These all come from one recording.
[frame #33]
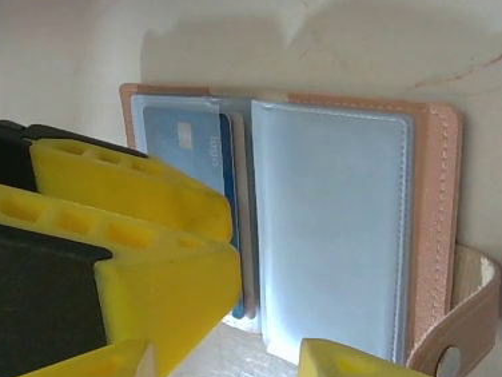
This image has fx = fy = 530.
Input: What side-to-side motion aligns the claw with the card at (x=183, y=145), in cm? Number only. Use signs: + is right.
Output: -1.8
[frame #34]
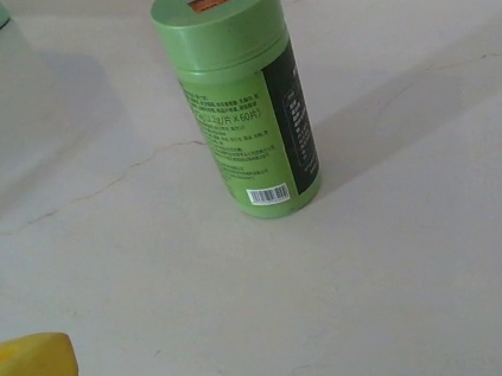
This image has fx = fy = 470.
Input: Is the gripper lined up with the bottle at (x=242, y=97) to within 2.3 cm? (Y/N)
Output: N.
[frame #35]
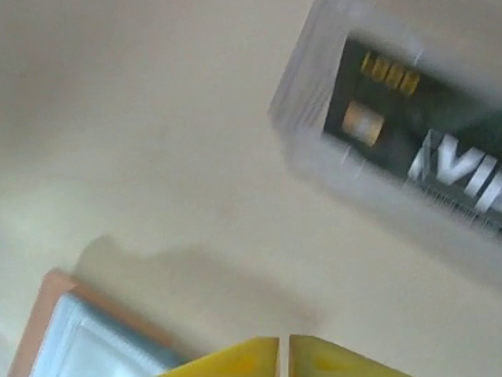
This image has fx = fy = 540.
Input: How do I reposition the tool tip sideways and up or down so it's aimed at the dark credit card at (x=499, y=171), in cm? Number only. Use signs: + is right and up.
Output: (+5.4, +1.1)
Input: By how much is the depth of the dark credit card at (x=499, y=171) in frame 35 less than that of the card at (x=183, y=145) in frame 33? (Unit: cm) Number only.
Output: 8.3
